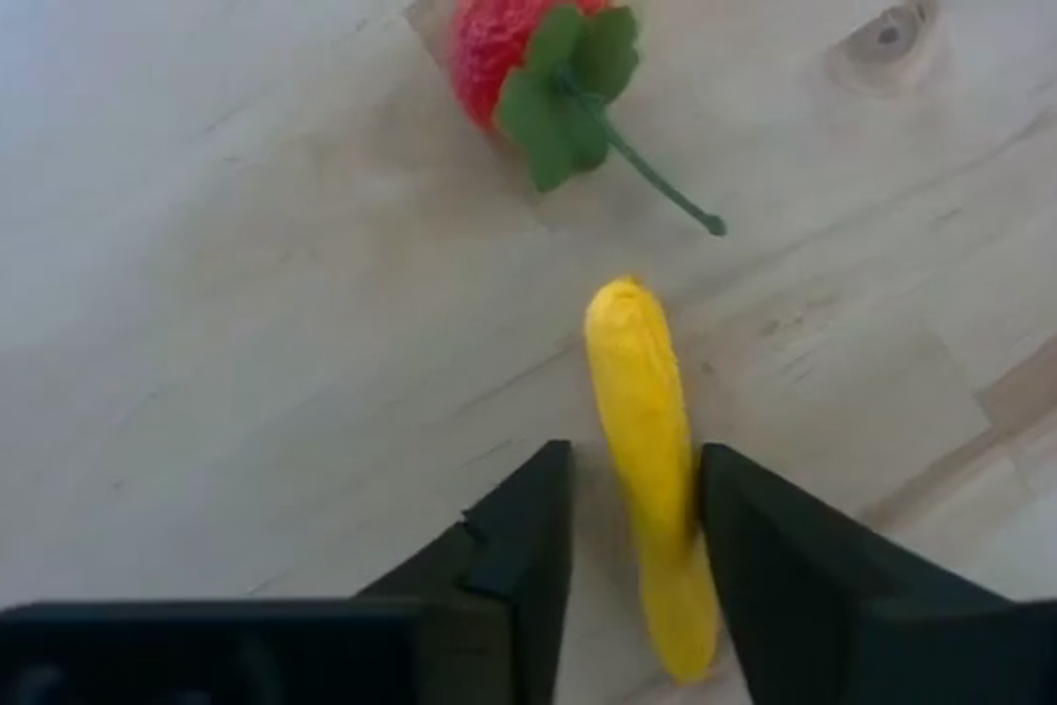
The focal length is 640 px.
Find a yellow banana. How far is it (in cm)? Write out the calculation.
Position in the image: (646, 461)
Opposite edges: (622, 488), (695, 472)
Size in pixels = sqrt((695 - 622)^2 + (488 - 472)^2) = 75 px
True size: about 1.2 cm
Distance from the camera = focal length * true size / size in pixels = 640 * 1.2 / 75 = 10.2 cm
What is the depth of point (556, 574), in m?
0.080
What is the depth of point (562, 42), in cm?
8.5
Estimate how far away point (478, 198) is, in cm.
10.3
